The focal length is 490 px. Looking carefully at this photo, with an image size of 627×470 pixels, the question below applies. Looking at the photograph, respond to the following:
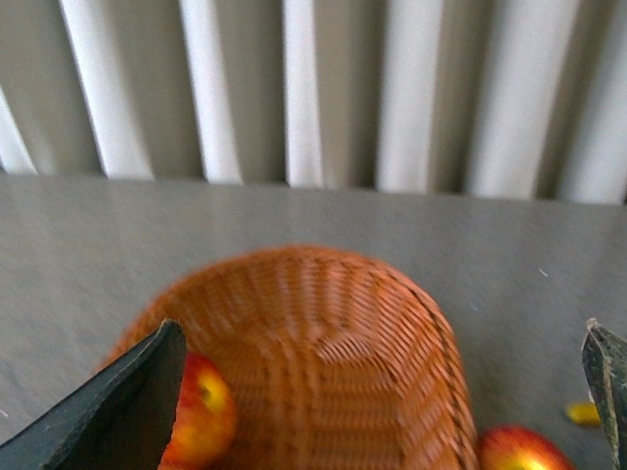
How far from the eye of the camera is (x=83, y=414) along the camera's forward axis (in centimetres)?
7.3

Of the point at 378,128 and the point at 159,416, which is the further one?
the point at 378,128

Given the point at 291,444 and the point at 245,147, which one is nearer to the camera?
the point at 291,444

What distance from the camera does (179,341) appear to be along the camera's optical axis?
0.322 ft

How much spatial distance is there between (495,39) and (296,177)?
12.31 inches

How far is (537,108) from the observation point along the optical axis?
23.17 inches

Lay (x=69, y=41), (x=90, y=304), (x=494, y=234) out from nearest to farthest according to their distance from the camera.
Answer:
(x=90, y=304), (x=494, y=234), (x=69, y=41)

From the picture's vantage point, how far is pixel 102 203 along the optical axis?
67.8 cm

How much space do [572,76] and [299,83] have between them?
0.335m

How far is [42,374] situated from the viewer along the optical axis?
420 millimetres

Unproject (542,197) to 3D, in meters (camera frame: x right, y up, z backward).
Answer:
(0.332, 0.054, -0.697)

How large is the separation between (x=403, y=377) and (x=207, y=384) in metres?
0.150

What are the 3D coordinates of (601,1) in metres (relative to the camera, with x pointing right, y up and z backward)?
(0.329, 0.267, -0.543)

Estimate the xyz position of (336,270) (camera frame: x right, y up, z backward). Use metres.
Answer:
(0.021, -0.031, -0.429)

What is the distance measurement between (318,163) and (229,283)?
0.292 meters

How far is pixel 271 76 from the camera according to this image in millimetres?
651

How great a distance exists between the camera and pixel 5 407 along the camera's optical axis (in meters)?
0.391

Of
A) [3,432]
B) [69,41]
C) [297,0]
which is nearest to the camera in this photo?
[3,432]

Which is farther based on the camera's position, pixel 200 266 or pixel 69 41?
pixel 69 41

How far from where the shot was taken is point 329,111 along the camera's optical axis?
0.623 metres

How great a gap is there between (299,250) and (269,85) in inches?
12.03

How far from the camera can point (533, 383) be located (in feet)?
1.294

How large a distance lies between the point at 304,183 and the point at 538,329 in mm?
374
